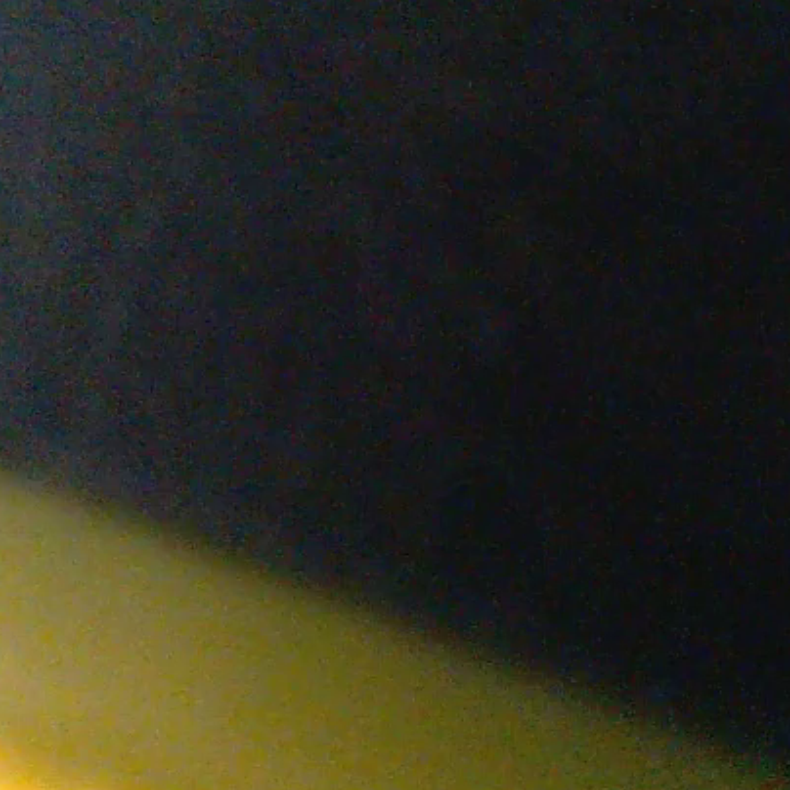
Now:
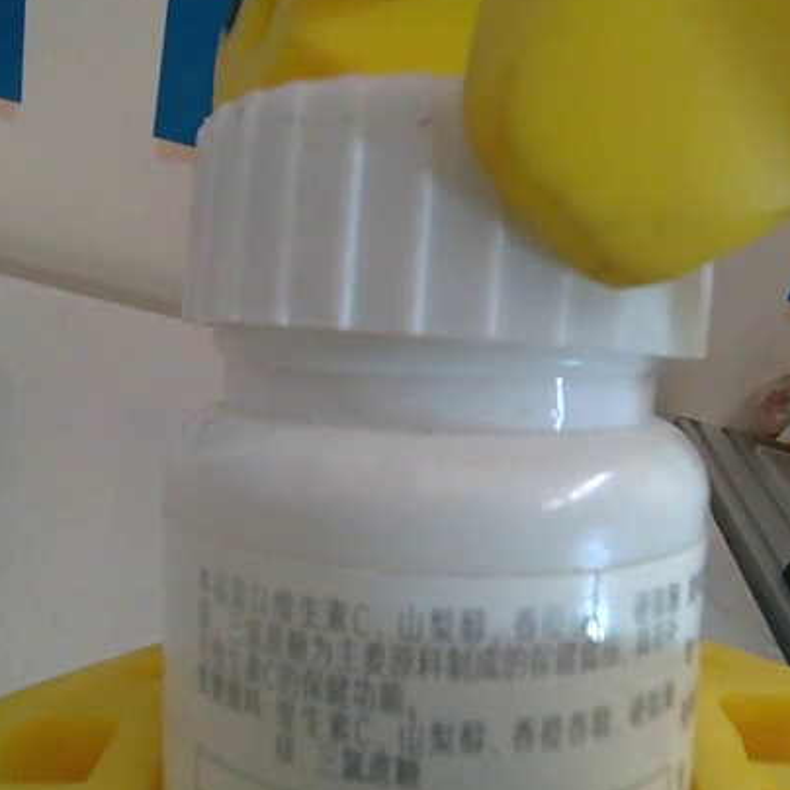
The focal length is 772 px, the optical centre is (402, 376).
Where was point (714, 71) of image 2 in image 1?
out of view
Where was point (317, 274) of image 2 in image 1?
out of view
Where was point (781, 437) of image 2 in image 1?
out of view
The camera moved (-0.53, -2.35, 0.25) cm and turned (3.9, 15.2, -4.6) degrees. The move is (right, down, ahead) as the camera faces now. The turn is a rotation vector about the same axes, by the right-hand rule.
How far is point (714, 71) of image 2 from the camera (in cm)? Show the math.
Same point in image 1: out of view, so can't triangulate
Depth by eye ≈ 4.0 cm
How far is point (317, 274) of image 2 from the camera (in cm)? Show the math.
Same point in image 1: out of view, so can't triangulate
Depth by eye ≈ 5.1 cm
